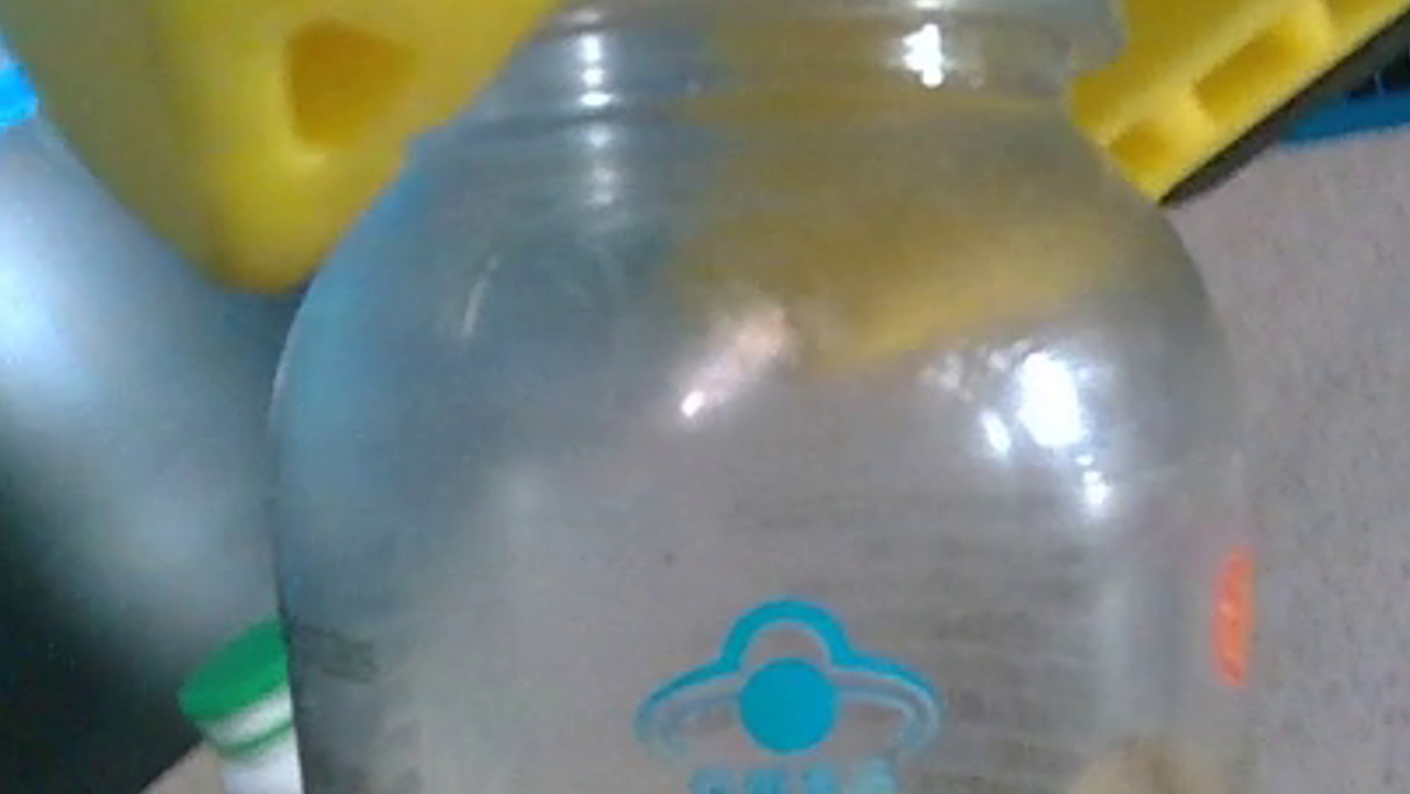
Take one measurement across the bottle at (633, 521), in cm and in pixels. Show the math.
Physical size ≈ 4.1 cm
Opposite edges: (282, 526), (1244, 515)
Apparent size = √((1244 - 282)² + (526 - 515)²) = 962 px
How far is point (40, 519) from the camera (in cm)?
53.3
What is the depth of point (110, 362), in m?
0.55
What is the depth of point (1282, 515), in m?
0.39
